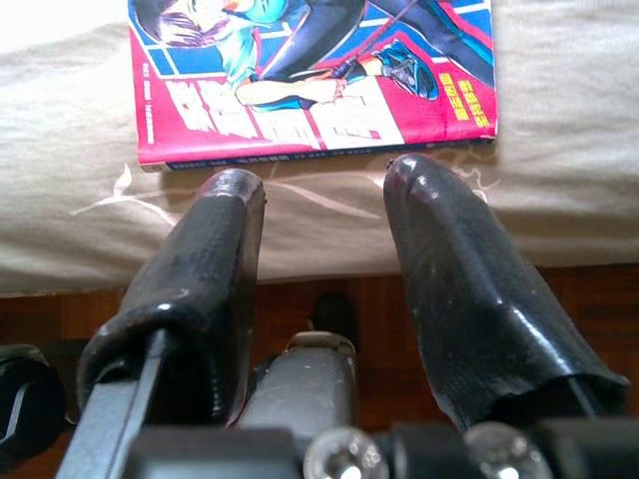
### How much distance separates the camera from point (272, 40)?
Approx. 243 mm.

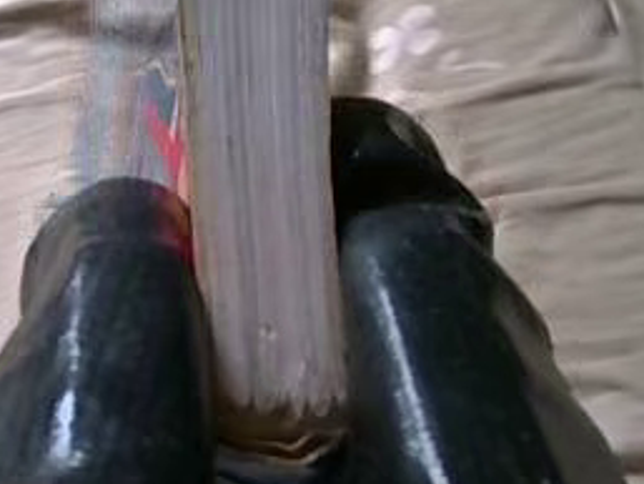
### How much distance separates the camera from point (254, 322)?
Approx. 69 mm.

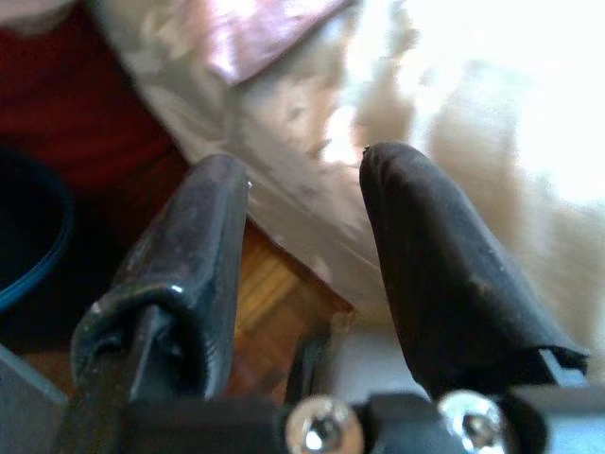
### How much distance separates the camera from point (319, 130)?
Approx. 203 mm.

